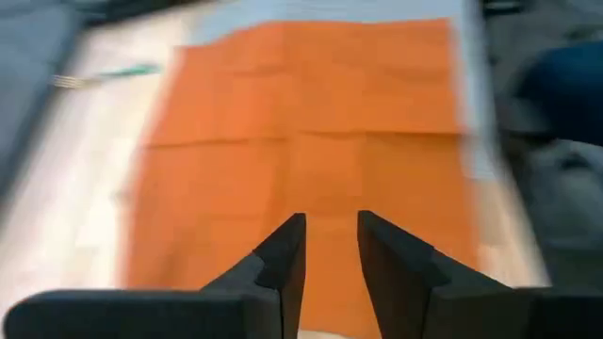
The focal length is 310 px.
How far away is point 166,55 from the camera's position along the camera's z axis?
602 mm

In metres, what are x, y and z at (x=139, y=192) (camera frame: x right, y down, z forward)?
(-0.244, 0.030, 0.451)

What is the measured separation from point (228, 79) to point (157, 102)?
140mm

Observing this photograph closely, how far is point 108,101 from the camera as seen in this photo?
22.70 inches

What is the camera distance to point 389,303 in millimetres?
77

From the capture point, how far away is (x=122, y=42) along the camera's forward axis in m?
0.66

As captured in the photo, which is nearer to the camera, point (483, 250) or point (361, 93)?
point (483, 250)

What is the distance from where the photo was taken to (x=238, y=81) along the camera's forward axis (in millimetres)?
499

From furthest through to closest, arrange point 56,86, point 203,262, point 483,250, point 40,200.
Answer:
point 56,86 > point 40,200 > point 203,262 > point 483,250

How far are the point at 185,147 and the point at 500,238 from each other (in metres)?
0.43

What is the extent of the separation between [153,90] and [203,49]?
0.12 metres

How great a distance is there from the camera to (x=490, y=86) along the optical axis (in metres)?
0.39

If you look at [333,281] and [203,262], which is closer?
[333,281]

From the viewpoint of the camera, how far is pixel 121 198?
0.46m

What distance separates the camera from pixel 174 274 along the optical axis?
37.7cm

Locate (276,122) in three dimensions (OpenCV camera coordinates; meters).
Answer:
(-0.040, -0.072, 0.440)

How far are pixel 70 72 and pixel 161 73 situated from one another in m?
0.25

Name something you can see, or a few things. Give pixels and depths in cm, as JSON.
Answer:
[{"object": "cloth", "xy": [329, 221], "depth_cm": 35.5}]
